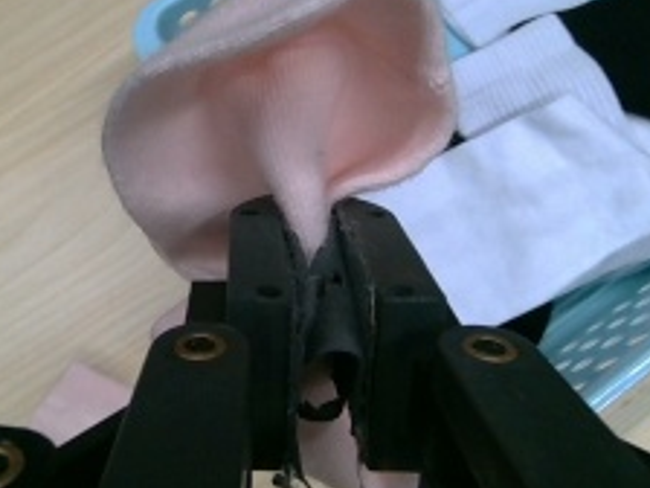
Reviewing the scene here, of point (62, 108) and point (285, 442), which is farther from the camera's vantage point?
point (62, 108)

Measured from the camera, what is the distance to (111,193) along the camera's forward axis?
30.2 centimetres

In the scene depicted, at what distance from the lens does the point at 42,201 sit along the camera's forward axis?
296mm

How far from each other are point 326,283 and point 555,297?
221 mm

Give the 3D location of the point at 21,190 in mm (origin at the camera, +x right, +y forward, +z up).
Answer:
(-151, 296, 27)

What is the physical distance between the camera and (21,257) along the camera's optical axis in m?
0.288

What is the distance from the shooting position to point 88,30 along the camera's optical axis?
324mm

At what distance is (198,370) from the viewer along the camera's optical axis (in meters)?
0.068

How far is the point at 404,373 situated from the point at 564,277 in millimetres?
229

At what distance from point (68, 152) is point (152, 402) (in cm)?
27.4

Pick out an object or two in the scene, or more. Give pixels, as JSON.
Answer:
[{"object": "pale pink sock", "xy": [291, 114]}]

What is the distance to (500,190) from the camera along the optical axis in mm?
281

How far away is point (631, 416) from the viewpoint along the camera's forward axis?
0.984 feet

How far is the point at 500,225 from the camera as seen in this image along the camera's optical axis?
282 mm

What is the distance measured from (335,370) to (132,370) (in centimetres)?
21.6

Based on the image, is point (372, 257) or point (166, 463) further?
point (372, 257)

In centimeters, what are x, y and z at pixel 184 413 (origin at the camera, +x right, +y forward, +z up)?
(-1.4, 6.1, -1.7)

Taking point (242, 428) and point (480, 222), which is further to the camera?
point (480, 222)
